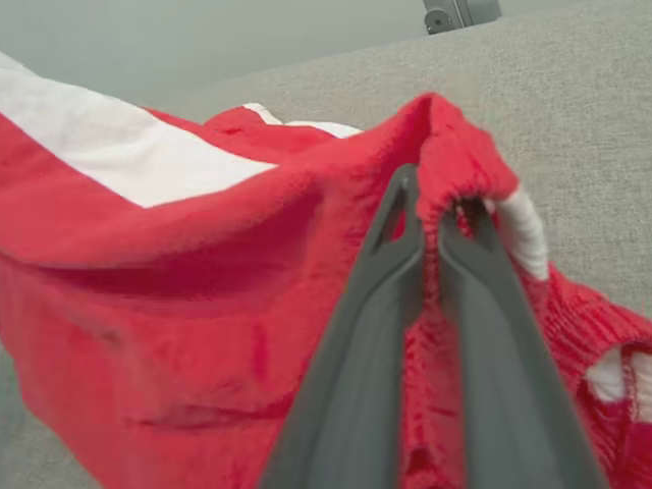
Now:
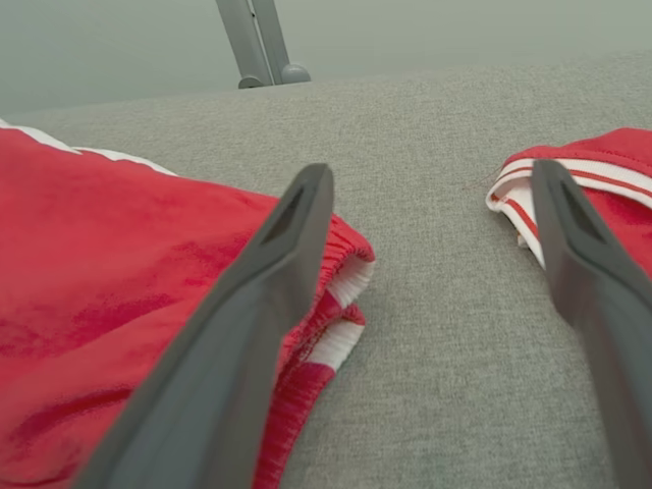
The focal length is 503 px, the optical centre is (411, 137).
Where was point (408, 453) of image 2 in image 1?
out of view
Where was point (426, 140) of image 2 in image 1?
out of view
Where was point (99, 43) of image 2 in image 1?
out of view
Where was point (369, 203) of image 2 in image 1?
out of view
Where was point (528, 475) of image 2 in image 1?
out of view
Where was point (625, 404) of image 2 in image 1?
on the gripper
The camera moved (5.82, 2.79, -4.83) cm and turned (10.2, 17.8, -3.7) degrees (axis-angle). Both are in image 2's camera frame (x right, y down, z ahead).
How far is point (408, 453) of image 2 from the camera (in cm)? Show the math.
Match in image 1: out of view, so can't triangulate
Depth by eye ≈ 16.3 cm
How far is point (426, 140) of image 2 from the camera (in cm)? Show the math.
Match in image 1: out of view, so can't triangulate
Depth by eye ≈ 31.0 cm
